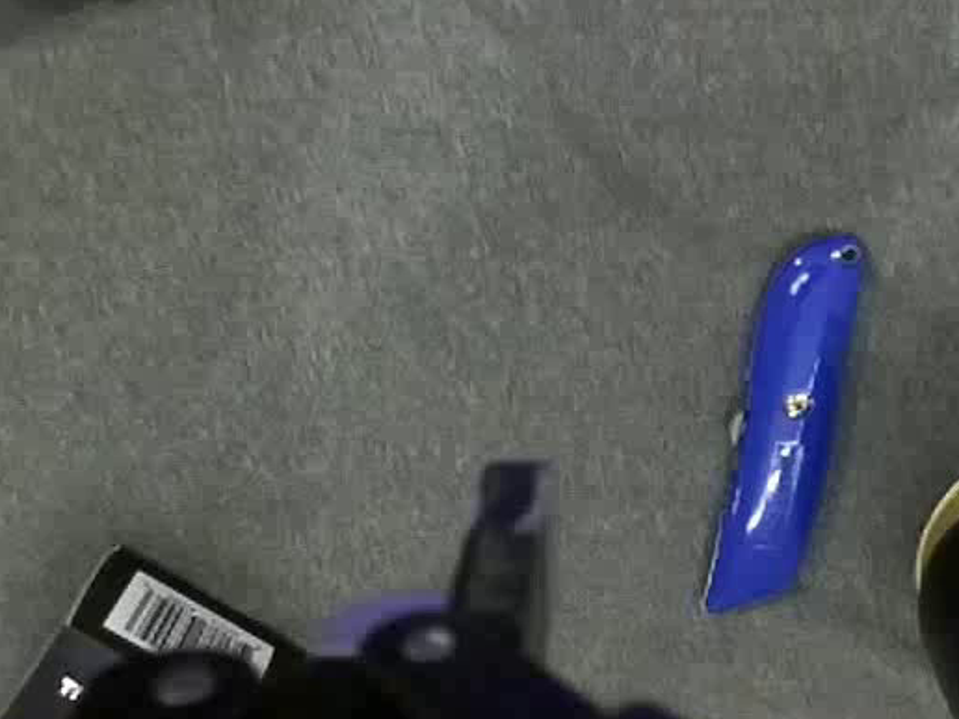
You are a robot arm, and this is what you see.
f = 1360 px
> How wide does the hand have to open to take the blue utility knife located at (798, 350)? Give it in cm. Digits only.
3.2
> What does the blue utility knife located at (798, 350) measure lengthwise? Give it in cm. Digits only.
13.0
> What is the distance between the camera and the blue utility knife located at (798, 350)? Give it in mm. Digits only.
452
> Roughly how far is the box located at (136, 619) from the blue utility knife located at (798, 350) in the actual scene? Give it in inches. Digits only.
9.2
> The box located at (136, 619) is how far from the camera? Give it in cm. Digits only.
44.2
